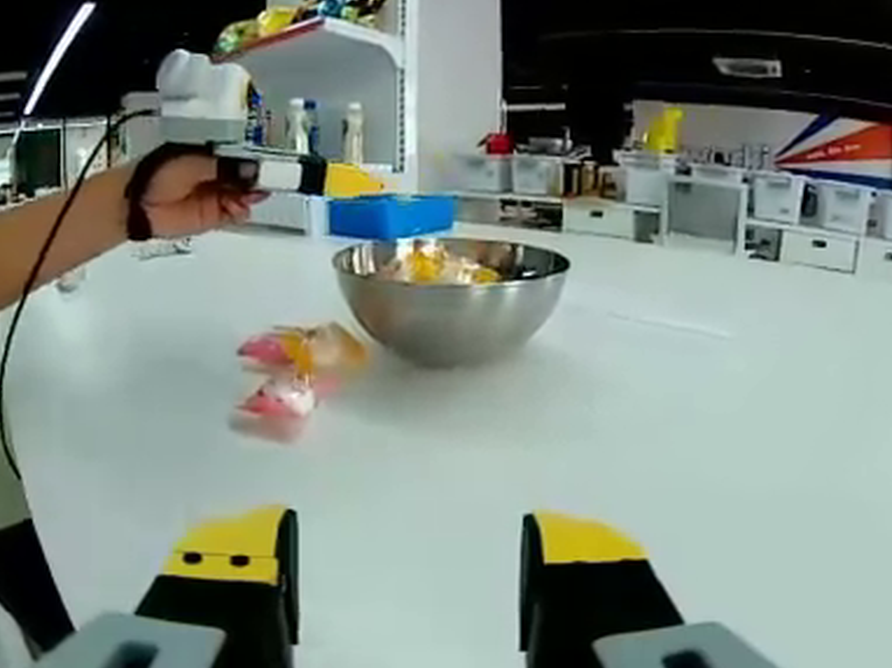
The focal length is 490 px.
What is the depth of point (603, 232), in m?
2.44
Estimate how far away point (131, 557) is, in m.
0.17
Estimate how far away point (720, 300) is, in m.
0.61
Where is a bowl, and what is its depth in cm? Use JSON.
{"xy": [430, 323], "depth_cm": 34.0}
